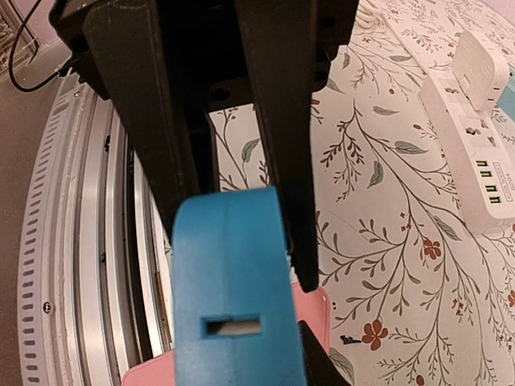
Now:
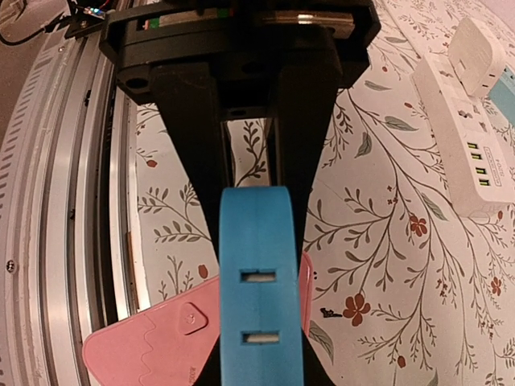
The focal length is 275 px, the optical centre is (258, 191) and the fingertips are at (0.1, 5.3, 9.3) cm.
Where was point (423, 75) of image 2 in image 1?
[430, 92]
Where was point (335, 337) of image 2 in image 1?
[355, 361]
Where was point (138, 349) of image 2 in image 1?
[172, 383]
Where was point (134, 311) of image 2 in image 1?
[168, 346]
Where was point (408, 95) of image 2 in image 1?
[416, 115]
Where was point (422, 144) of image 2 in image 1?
[432, 166]
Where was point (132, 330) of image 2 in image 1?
[165, 366]
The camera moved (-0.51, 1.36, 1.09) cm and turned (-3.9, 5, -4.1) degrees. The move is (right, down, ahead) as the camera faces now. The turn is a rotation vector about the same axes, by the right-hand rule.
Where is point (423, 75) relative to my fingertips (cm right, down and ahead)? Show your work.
Match in image 1: (430, 92)
Lens distortion: significant, but it mostly cancels in the depth
Without the rotation = (430, 92) rotated by (3.9, -5, 4.1) degrees = (409, 87)
Disparity in x = 409 - 423 = -14 px
Pixels from centre = 409 - 258 = 151 px
Depth = (focal length * move right - pixels from centre * move ahead) / disparity = (275 * (-0.51) - 151 * 1.09) / (-14) = (-140.25 - 164.59) / (-14) = -304.84 / (-14) = 21.8 cm
Right of the camera: about 16.1 cm
Down from the camera: about -11.4 cm
From the fingertips = (right, down, depth) - fingertips = (16.1, -11.4, 21.8) - (0.1, 5.3, 9.3) = (16.0, -16.7, 12.5) cm
Between the fingers? no
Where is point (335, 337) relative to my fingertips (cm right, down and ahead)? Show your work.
Match in image 1: (355, 361)
Lens distortion: too large to triangulate
Depth by eye: about 14.1 cm
Right of the camera: about 4.5 cm
Down from the camera: about 8.5 cm
From the fingertips = (right, down, depth) - fingertips = (4.5, 8.5, 14.1) - (0.1, 5.3, 9.3) = (4.4, 3.2, 4.8) cm
Between the fingers? no
